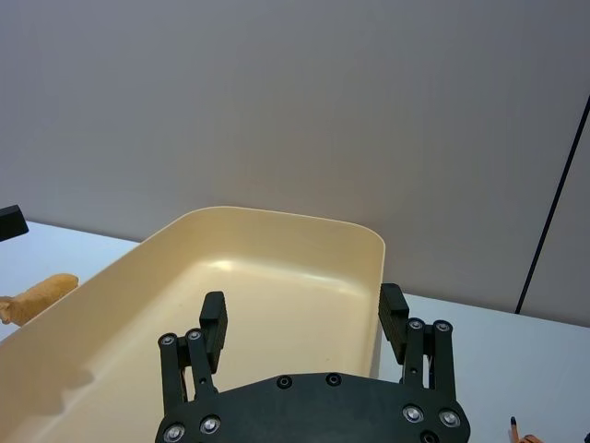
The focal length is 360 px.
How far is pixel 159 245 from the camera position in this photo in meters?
0.41

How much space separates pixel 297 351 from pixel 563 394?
9.48 inches

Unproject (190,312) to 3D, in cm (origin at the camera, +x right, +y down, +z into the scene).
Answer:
(-11.6, 10.2, 40.7)

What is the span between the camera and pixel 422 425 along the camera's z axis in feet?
0.33

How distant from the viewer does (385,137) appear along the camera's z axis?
0.37 meters

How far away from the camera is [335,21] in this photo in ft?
1.09

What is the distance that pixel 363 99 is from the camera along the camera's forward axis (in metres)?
0.36

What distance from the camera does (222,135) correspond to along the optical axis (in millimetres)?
426

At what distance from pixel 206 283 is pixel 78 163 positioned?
267 millimetres

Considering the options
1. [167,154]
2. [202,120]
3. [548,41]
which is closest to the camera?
[548,41]

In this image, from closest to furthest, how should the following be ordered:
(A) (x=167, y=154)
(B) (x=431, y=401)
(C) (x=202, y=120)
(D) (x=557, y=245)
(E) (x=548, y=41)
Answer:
(B) (x=431, y=401), (E) (x=548, y=41), (D) (x=557, y=245), (C) (x=202, y=120), (A) (x=167, y=154)

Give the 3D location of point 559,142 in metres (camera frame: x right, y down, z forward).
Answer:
(0.237, -0.071, 0.321)

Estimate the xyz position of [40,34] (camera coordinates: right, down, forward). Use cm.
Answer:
(-30.7, -22.7, 43.6)

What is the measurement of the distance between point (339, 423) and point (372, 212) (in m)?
0.33

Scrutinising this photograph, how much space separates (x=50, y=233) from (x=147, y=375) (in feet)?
1.17

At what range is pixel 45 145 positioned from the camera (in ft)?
1.71

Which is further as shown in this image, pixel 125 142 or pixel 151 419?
pixel 125 142

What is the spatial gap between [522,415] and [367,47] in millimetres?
348

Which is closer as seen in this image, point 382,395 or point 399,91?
point 382,395

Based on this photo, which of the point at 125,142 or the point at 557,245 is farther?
the point at 125,142

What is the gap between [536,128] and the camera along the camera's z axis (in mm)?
322

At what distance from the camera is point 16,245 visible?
1.755ft

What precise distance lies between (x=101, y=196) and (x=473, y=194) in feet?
1.63
